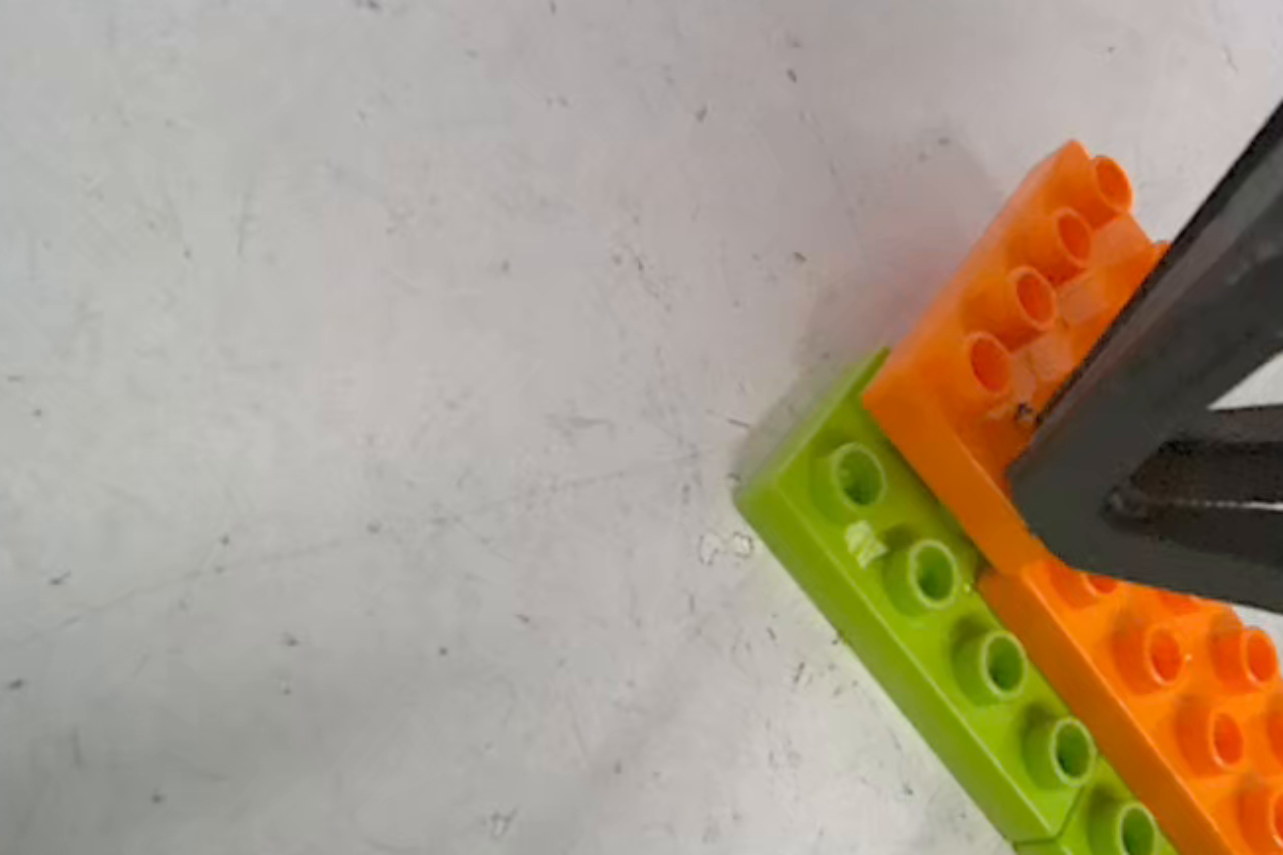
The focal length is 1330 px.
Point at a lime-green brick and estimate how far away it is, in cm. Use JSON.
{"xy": [836, 503], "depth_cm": 17.1}
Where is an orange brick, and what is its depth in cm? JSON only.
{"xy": [1165, 674], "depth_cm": 18.5}
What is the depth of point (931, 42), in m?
0.23
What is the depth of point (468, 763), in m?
0.14
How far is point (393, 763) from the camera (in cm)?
13.9
